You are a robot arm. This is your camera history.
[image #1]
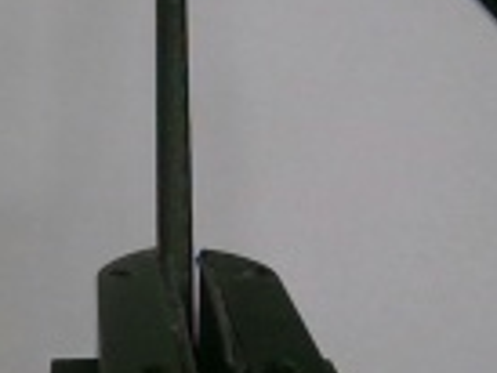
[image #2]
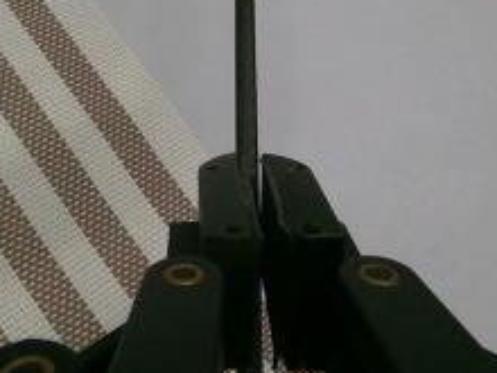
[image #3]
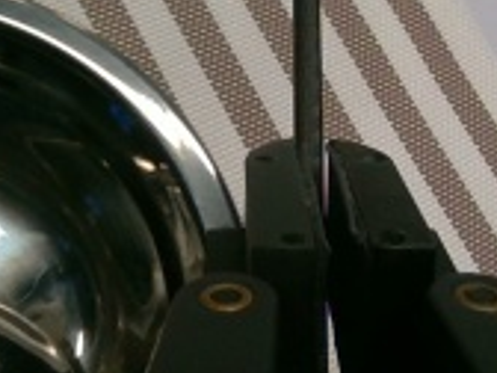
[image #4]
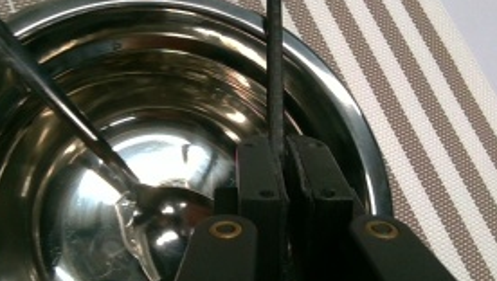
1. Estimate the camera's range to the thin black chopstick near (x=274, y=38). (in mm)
Close to 126 millimeters.
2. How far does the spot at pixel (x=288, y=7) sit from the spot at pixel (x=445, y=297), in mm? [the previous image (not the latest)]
Looks like 144 millimeters.
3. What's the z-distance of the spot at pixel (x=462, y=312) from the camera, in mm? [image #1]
Maybe 175 millimeters.
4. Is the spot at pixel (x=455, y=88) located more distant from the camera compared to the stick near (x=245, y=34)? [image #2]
Yes.
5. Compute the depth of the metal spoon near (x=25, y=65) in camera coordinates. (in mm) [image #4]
Around 108 millimeters.
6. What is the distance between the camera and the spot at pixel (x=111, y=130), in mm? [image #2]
Roughly 159 millimeters.
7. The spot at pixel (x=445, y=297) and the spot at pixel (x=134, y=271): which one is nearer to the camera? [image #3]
The spot at pixel (x=445, y=297) is nearer the lens.
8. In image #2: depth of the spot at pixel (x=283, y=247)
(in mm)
81 millimeters, roughly.
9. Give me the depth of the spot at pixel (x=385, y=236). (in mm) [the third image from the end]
Its depth is about 181 millimeters.
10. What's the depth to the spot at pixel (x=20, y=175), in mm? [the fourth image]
The camera is 126 millimeters from the spot at pixel (x=20, y=175).
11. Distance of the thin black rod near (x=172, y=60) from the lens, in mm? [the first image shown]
Somewhere near 120 millimeters.
